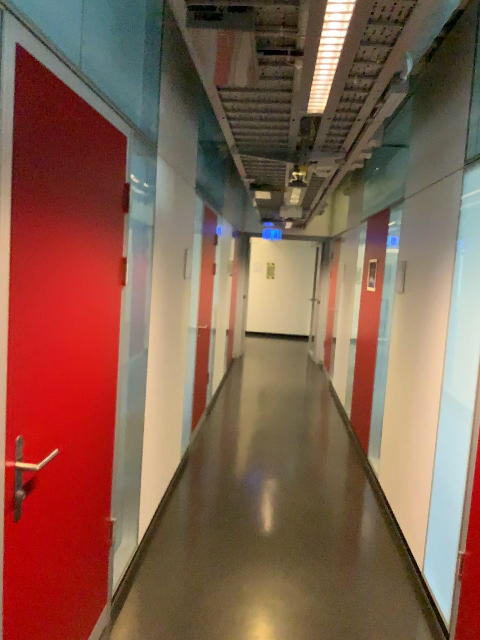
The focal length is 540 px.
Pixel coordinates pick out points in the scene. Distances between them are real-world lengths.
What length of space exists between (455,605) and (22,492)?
180 centimetres

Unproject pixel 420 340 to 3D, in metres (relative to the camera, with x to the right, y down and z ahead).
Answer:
(1.03, 0.15, 3.05)

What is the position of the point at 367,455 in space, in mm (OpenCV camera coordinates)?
(1076, 1189, 4500)

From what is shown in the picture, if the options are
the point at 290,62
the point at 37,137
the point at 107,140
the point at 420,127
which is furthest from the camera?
the point at 420,127

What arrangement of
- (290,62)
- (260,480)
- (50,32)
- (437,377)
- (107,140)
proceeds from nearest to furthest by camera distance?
1. (290,62)
2. (107,140)
3. (50,32)
4. (437,377)
5. (260,480)

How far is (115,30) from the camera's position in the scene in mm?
2672

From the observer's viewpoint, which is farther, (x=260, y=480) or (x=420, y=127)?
(x=260, y=480)

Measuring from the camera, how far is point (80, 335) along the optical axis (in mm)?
1811

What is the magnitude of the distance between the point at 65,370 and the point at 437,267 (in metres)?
1.94

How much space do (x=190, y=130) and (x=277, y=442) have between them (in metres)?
2.85

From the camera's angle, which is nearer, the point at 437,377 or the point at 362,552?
the point at 437,377

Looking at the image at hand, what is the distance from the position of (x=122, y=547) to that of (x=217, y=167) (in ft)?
9.20

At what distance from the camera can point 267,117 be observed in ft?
8.37

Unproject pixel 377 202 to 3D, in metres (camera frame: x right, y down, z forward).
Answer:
(1.18, -0.94, 4.57)

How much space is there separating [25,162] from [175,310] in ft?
7.42

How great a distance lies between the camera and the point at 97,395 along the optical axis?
80.9 inches

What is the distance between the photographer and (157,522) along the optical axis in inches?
129

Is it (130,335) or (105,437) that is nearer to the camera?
(105,437)

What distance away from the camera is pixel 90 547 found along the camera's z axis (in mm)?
2078

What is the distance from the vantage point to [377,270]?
4.54 meters

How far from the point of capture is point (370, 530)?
11.0ft

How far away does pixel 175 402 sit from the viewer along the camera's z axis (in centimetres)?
378

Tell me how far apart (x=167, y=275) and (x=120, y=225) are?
1119 millimetres
